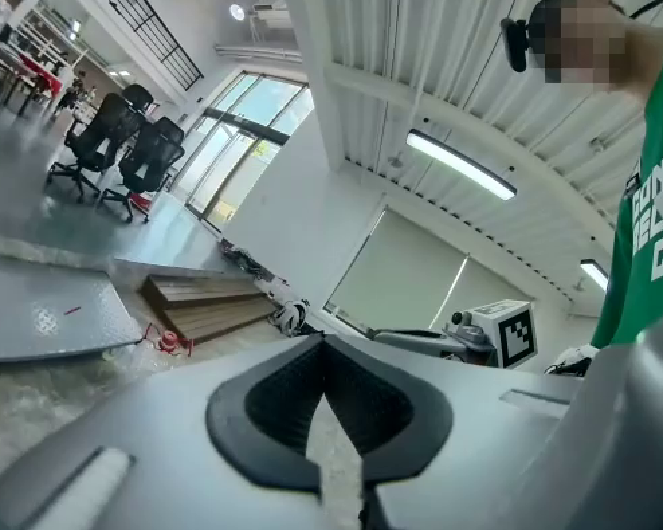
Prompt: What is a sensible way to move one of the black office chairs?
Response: Hold it by the backrest and roll it slowly on its wheels, keeping clear of things on the floor.

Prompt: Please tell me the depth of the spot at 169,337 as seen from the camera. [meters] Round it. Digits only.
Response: 0.7

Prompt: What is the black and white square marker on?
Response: It is on the side of a white box-shaped object.

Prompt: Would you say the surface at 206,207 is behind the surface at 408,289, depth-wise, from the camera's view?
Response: Yes.

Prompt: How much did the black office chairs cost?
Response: I can't tell what the chairs cost from a photo.

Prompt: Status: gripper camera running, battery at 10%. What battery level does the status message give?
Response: 10%

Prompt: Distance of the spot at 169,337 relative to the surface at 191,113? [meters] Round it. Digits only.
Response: 6.7

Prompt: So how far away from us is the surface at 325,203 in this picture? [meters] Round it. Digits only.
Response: 3.5

